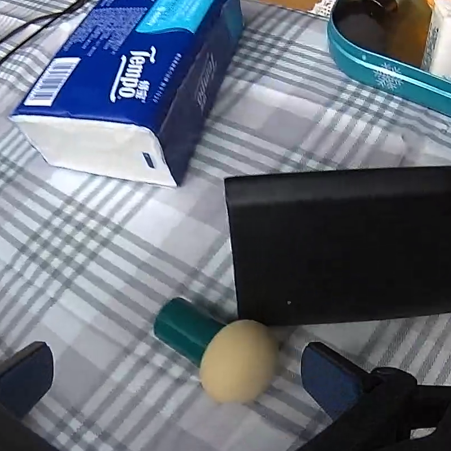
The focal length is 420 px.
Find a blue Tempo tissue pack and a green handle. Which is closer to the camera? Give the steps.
Blue Tempo tissue pack: at (120, 105), depth ≈ 20.6 cm
Green handle: at (186, 329), depth ≈ 18.6 cm
Comparison: 18.6 < 20.6
Closer to the camera: green handle
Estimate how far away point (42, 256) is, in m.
0.24
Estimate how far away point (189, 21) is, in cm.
22.9
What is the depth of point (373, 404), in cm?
7.7
